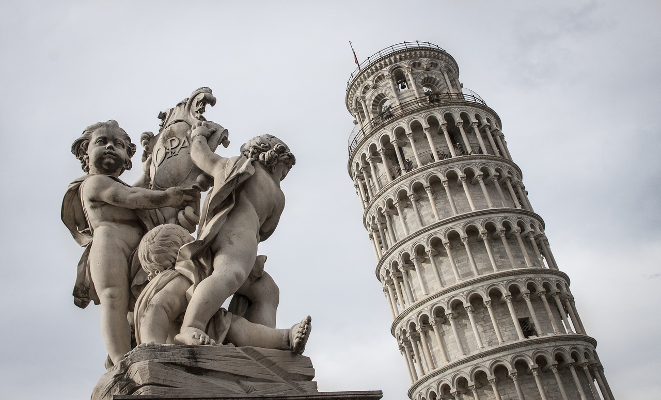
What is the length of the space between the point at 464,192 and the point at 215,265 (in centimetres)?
3124

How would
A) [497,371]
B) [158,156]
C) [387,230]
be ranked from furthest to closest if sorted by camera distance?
[387,230]
[497,371]
[158,156]

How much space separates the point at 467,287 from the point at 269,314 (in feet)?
91.8

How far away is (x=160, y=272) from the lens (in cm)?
330

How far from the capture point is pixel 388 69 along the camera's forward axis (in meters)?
38.0

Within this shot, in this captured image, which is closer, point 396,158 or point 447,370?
point 447,370

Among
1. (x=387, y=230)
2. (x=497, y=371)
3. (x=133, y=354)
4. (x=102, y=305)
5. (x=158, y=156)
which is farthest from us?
(x=387, y=230)

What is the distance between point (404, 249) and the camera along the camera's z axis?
3284 centimetres

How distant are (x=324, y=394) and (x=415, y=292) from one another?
30.4 m

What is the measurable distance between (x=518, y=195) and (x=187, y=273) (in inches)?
1331

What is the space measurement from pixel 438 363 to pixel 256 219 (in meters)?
28.8

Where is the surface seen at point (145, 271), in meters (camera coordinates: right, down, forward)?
(-0.96, 0.37, 3.39)

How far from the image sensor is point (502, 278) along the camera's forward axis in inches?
1204

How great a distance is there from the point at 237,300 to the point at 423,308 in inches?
1124

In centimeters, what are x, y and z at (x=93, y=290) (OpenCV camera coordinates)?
(-133, 51, 365)

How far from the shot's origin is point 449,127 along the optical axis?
3656cm

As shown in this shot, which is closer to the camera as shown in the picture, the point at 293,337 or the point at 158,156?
the point at 293,337

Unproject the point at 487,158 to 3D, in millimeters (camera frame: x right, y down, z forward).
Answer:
(8262, -2178, 34438)

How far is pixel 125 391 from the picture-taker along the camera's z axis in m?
2.72

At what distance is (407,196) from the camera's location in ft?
111

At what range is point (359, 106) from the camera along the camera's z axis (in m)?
38.9

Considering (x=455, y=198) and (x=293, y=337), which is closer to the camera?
(x=293, y=337)

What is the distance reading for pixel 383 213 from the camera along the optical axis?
3466 centimetres
